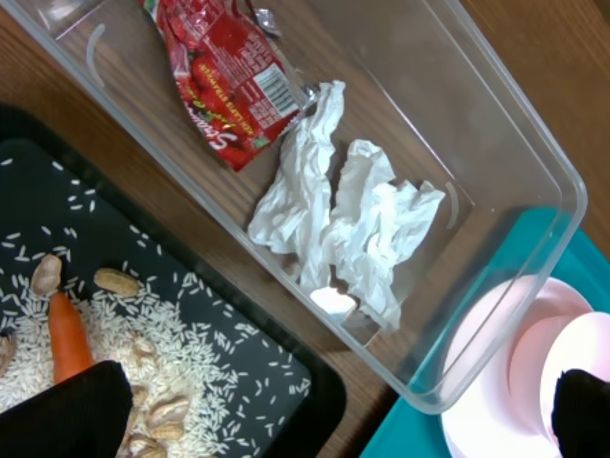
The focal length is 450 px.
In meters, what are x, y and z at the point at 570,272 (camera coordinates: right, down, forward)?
(0.251, 0.041, 0.401)

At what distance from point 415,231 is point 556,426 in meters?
0.248

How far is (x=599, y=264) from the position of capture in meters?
0.401

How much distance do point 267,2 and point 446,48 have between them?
132mm

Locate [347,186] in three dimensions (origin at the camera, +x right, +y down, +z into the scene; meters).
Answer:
(0.031, -0.030, 0.315)

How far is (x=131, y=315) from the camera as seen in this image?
28.5 centimetres

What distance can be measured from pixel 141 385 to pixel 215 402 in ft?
0.159

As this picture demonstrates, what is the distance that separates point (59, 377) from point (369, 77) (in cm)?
28.4

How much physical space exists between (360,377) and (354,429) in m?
0.039

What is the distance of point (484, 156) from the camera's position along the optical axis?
12.77 inches

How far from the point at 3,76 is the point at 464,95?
0.923 feet

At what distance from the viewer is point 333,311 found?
31.8cm

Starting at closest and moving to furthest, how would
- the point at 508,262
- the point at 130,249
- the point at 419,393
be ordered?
1. the point at 419,393
2. the point at 130,249
3. the point at 508,262

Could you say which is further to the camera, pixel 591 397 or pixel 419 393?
pixel 419 393

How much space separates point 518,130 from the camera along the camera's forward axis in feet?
0.923

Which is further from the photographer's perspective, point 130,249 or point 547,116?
point 547,116

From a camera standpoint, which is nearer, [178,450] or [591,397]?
[591,397]

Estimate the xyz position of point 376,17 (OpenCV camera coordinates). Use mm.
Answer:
(48, -142, 295)

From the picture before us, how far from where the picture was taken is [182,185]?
28.0 cm

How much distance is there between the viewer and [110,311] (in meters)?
0.281

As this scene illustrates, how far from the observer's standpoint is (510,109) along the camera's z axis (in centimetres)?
27.5

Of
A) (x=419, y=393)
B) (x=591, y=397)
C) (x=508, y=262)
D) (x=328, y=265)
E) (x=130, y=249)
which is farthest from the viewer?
(x=508, y=262)

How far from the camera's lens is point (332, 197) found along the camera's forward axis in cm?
32.5
